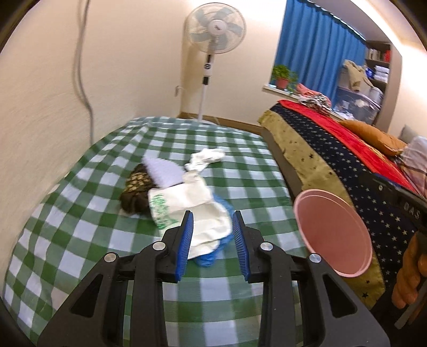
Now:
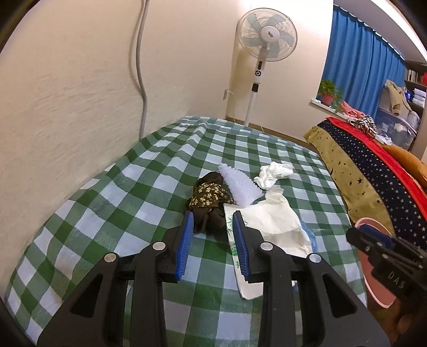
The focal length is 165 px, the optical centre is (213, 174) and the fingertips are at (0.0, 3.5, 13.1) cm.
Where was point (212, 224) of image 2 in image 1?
[139, 205]
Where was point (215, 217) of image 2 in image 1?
[141, 199]
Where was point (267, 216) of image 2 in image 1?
[183, 194]
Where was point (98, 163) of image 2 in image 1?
[58, 171]
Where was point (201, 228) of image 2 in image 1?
[132, 209]
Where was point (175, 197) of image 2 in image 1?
[116, 189]
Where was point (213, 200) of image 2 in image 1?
[138, 185]
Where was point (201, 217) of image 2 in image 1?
[129, 200]
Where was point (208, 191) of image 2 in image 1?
[134, 178]
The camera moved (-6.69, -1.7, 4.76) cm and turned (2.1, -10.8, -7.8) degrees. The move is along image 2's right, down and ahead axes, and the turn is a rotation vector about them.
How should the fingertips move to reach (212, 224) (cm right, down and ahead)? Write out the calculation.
Same point in image 1: (139, 205)
Lens distortion: too large to triangulate
Depth by eye ≈ 18.0 cm
Right of the camera ≈ -0.1 cm
Down from the camera ≈ 5.7 cm
Offset = (right, down, depth) − fingertips = (-0.1, 5.7, 18.0) − (0.0, 3.5, 13.1) = (-0.1, 2.2, 4.9) cm
Would the fingertips close on that exact spot? no
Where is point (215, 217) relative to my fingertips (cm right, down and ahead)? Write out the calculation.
Same point in image 1: (141, 199)
Lens distortion: too large to triangulate
Depth by eye ≈ 18.0 cm
Right of the camera = (x − centre x) × depth ÷ focal length = (215 − 213) × 18.0 ÷ 165 = 0.2 cm
Down from the camera = (y − centre y) × depth ÷ focal length = (217 − 174) × 18.0 ÷ 165 = 4.7 cm
Offset = (right, down, depth) − fingertips = (0.2, 4.7, 18.0) − (0.0, 3.5, 13.1) = (0.2, 1.2, 4.9) cm
Would the fingertips close on that exact spot? no
